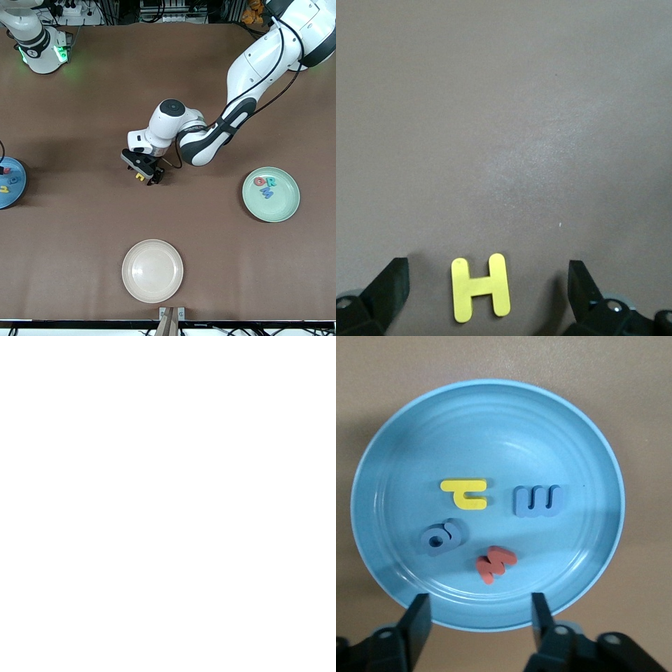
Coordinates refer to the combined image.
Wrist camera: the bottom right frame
Operator: you're the gripper. is the blue plate near (379, 477) less than 5 cm from your fingertips? Reply YES or NO.
Robot: NO
